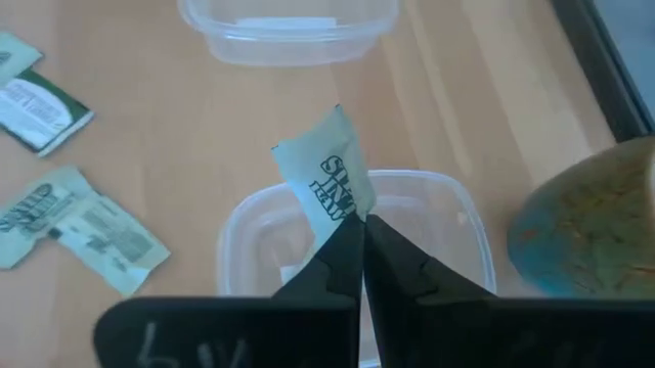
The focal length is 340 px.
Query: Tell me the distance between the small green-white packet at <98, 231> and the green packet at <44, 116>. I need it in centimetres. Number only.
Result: 8.5
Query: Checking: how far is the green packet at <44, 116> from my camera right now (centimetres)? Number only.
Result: 20.9
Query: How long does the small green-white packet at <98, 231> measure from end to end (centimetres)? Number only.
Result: 5.7
